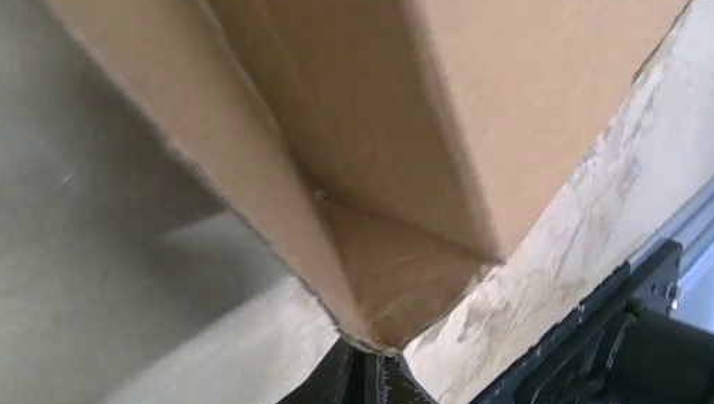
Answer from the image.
1. What depth would a depth sensor at the camera report for pixel x=574, y=44?
4.8 inches
2. Pixel x=602, y=14 is how far from the camera?
5.0 inches
3. I'm trying to figure out if pixel x=375, y=46 or pixel x=413, y=316 is closer to the camera. Which?
Pixel x=375, y=46
4. Could you estimate how far pixel x=22, y=138 is from the camera?
4.5 inches
5. Distance, pixel x=602, y=14 to pixel x=503, y=63?
1.4 inches
